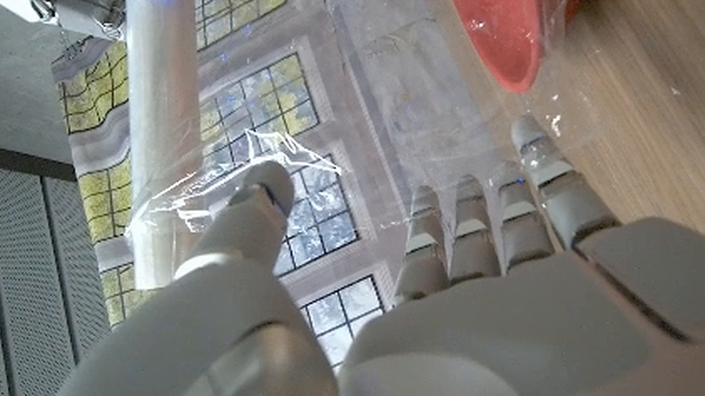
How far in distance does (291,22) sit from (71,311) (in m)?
1.35

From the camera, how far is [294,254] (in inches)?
28.80

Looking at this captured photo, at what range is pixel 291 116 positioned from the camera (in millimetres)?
783

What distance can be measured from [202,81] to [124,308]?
0.47 meters

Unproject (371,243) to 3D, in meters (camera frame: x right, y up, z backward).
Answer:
(0.039, -0.075, -0.683)

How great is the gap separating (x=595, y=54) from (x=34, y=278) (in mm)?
1828

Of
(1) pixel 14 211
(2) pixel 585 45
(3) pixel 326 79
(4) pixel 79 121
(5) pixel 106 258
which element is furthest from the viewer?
(1) pixel 14 211

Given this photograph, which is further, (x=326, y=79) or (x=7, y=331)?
(x=7, y=331)

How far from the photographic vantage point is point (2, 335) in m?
1.37

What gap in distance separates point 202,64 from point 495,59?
77.0 centimetres

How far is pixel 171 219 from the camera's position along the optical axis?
0.28m

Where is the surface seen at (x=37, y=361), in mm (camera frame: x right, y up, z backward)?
(-1005, -489, -1407)

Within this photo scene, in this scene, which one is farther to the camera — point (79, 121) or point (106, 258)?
point (79, 121)

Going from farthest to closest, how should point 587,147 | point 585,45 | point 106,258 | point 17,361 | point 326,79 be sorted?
1. point 17,361
2. point 106,258
3. point 326,79
4. point 587,147
5. point 585,45

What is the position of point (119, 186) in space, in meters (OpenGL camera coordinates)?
(-0.525, 0.026, -0.955)

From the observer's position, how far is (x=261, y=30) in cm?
84.8

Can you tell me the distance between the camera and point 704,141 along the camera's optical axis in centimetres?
16.1

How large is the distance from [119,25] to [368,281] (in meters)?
0.49

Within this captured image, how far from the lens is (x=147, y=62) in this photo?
0.950ft

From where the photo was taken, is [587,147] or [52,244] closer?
[587,147]

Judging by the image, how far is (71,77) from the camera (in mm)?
1073

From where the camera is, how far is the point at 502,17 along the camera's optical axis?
272 millimetres

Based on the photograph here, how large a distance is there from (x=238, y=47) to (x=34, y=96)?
0.95 metres
